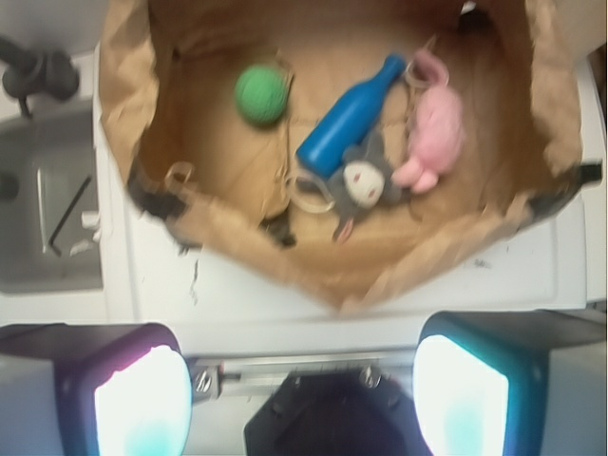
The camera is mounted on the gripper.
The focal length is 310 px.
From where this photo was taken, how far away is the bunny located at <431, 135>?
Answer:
About 21.0 cm.
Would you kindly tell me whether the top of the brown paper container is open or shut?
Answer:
The top of the brown paper container is open.
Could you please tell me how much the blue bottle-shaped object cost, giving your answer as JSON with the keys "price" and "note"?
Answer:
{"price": null, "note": "The price can't be told from the photo."}
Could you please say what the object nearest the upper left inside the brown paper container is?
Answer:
It is a green ball.
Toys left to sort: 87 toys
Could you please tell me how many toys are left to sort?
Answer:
There are 87 toys left to sort.
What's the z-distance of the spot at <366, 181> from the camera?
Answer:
About 22.3 cm.
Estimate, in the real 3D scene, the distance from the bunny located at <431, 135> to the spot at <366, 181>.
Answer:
About 5.4 cm.
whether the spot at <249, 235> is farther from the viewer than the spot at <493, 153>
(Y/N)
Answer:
N.
